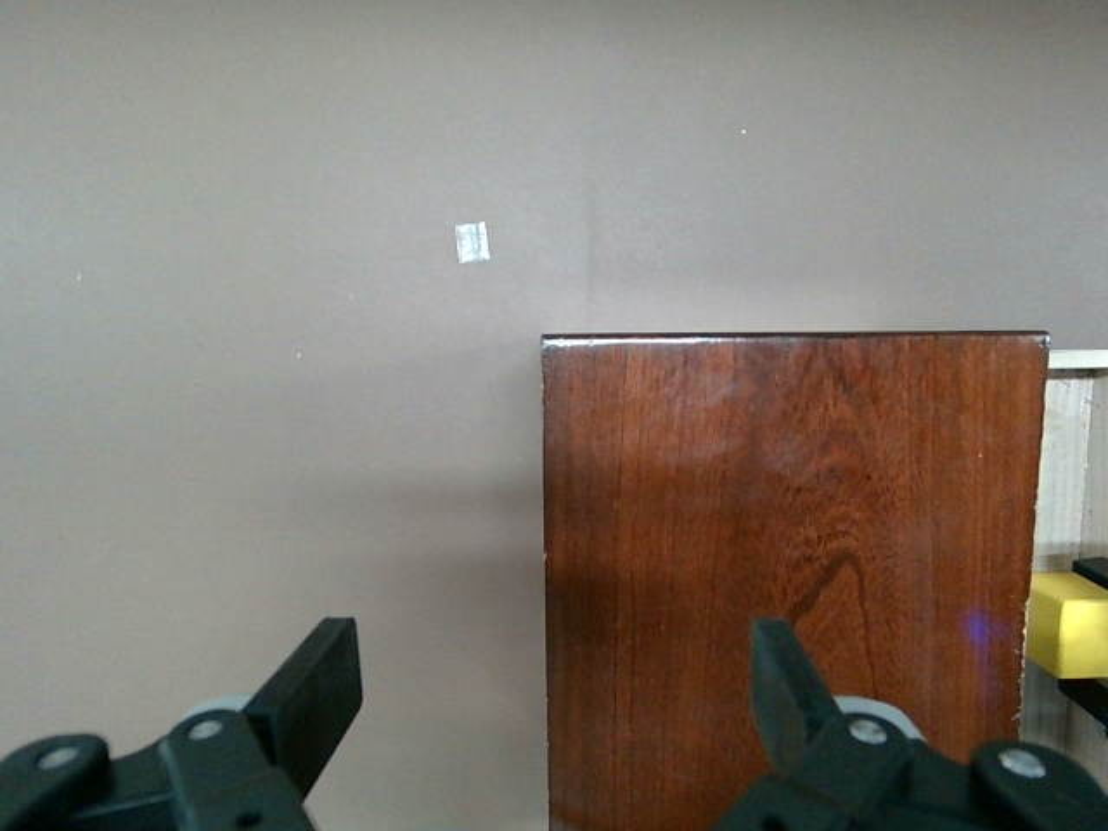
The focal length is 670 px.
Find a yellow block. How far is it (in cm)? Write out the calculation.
Location: (1067, 613)
Edges: (1067, 573), (1067, 677)
Apparent span = 677 - 573 = 104 px
Physical span ~ 6.5 cm
Distance = focal length * physical span / apparent span = 670 * 6.5 / 104 = 41.9 cm
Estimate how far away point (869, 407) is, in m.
0.339
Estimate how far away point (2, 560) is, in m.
0.563
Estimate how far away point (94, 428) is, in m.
0.550
